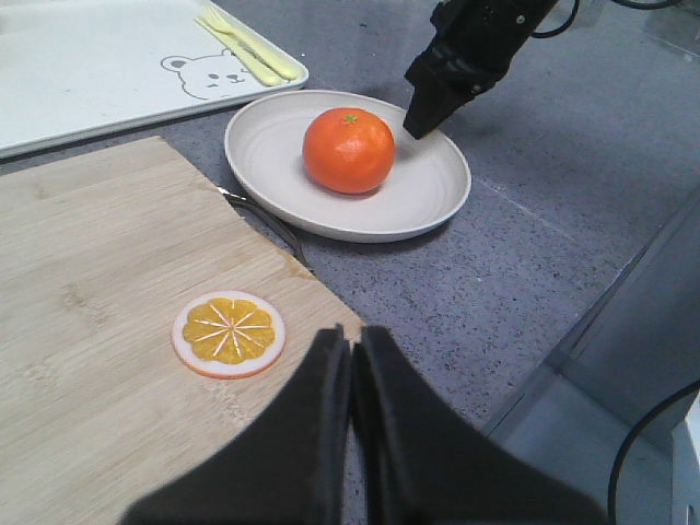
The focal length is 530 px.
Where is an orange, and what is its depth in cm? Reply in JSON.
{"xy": [348, 142], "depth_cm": 39.3}
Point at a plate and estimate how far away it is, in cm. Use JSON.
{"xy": [427, 186], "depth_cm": 45.7}
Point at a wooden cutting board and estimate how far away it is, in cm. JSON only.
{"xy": [117, 234], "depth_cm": 32.9}
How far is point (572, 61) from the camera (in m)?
0.774
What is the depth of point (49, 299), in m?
0.286
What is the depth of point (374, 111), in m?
0.506
